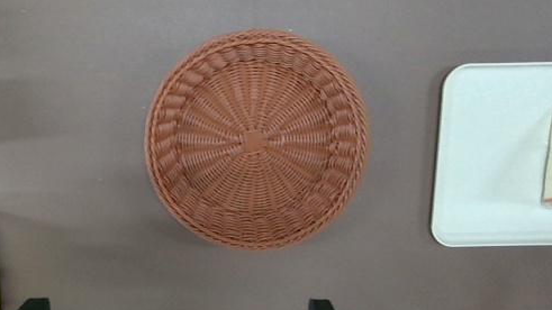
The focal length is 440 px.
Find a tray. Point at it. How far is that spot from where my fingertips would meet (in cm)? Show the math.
Where the fingertips would meet: pixel (183, 306), depth ~ 16.3 cm
Tray: pixel (494, 154), depth ~ 62.0 cm
Ahead = object depth - fingertip depth = 62.0 - 16.3 = 45.7 cm
Right of the fingertips ~ 41.1 cm
Down from the fingertips ~ -7.0 cm
Total distance = sqrt(ahead**2 + right**2 + down**2) = sqrt(45.7**2 + 41.1**2 + (-7.0)**2) = 61.9 cm
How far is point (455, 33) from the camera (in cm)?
58.8
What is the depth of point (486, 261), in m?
0.66
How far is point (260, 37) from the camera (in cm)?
53.9
